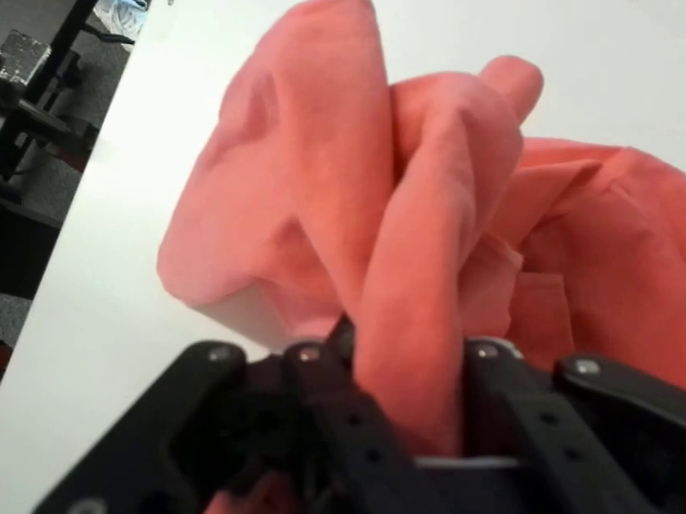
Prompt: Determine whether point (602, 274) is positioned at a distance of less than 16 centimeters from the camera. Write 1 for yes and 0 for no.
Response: 0

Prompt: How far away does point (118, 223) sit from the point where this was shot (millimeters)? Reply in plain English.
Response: Point (118, 223) lies at roughly 344 millimeters from the camera.

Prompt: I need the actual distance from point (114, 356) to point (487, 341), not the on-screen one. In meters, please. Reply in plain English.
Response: A straight line from point (114, 356) to point (487, 341) would be 0.251 meters long.

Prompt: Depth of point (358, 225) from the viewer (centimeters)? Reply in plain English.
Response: Measured from the camera, point (358, 225) is 13.7 centimeters away.

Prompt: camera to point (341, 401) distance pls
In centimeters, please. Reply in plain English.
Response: The distance from the camera to point (341, 401) is 10.5 centimeters.

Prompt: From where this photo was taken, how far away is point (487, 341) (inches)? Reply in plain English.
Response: The estimated depth of point (487, 341) from the camera is 5.3 inches.

